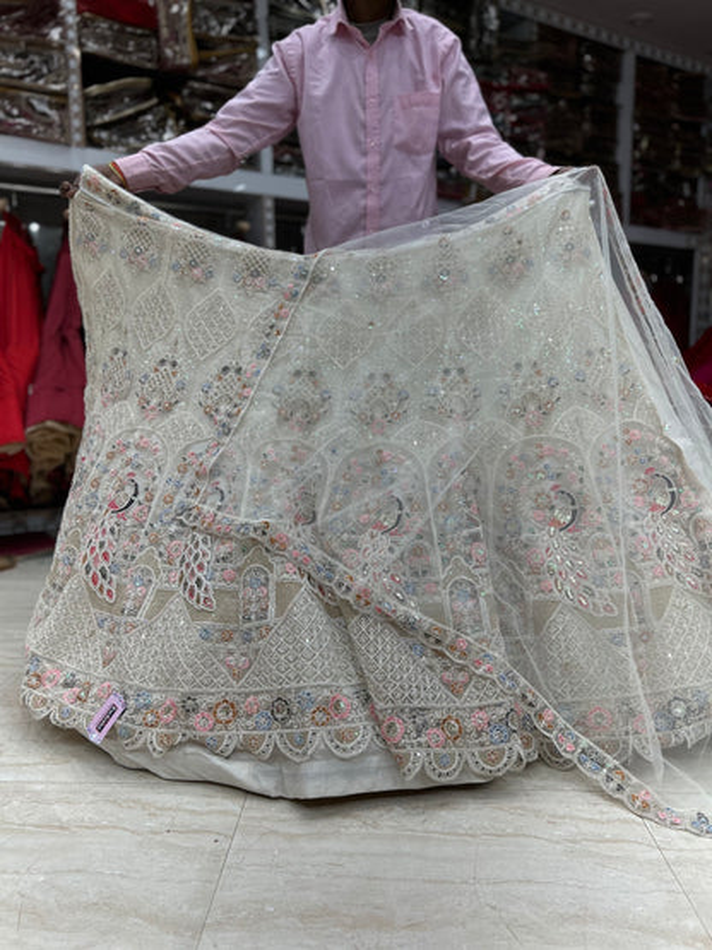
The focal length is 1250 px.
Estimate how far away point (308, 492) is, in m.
2.66
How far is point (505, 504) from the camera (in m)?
2.68
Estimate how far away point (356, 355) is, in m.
2.69
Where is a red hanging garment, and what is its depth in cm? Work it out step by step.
Position in the image: (60, 353)
Edges: (55, 421), (65, 235)
Span in the image = sqrt((65 - 55)^2 + (421 - 235)^2) = 186 px
Actual span ≈ 61.1 cm
Distance = focal length * actual span / span in the image = 1250 * 61.1 / 186 = 410.6 cm
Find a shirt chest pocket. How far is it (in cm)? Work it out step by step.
Position in the image: (416, 122)
Edges: (413, 153), (420, 93)
Span in the image = sqrt((420 - 413)^2 + (153 - 93)^2) = 60 px
Actual span ≈ 14.4 cm
Distance = focal length * actual span / span in the image = 1250 * 14.4 / 60 = 300.0 cm
